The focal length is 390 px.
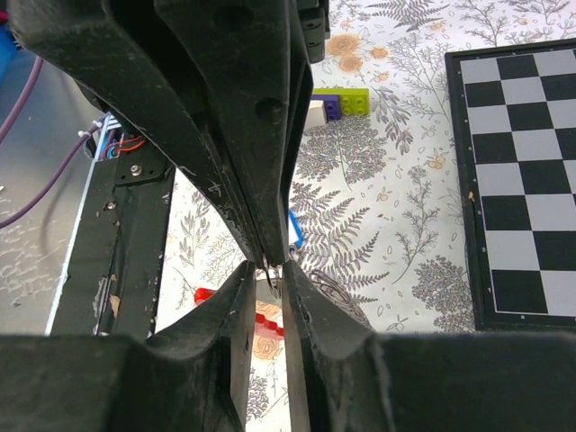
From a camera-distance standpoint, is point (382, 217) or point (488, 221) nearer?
point (488, 221)

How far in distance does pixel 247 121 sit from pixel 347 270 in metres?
0.28

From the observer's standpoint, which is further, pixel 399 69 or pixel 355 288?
pixel 399 69

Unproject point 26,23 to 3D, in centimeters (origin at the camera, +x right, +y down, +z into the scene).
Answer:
(-4.8, -3.5, 6.9)

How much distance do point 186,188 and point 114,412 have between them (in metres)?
0.45

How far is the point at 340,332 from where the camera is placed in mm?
80

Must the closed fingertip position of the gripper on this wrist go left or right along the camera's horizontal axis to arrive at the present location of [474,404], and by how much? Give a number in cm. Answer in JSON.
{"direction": "right", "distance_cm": 2.2}

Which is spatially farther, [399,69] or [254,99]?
[399,69]

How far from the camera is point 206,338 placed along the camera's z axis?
0.245 ft

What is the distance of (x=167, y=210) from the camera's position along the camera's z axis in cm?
45.4

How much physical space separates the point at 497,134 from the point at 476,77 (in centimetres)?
8.0

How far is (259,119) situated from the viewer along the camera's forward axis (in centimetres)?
10.5

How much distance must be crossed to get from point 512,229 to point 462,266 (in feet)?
0.17

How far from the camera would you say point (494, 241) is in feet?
1.10

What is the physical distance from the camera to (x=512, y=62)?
0.43 meters

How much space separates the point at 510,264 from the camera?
1.060ft

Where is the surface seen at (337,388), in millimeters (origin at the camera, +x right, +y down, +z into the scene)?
(6, 21, 47)

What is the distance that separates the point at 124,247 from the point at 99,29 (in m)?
0.41

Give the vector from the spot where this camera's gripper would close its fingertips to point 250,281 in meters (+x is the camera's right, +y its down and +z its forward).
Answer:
(-0.004, 0.000, -0.028)

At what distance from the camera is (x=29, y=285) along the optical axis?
0.44m

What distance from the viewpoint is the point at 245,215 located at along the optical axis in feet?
0.45

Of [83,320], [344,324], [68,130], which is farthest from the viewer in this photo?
[68,130]

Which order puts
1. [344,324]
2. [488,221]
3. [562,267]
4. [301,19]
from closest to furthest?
[344,324]
[301,19]
[562,267]
[488,221]

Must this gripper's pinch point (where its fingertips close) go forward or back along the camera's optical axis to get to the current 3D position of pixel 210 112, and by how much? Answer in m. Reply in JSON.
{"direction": "back", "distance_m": 0.045}

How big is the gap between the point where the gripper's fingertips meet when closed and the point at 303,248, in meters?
0.24

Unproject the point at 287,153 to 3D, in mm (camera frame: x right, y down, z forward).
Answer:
(0, -25, 159)

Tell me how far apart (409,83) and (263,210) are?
402mm
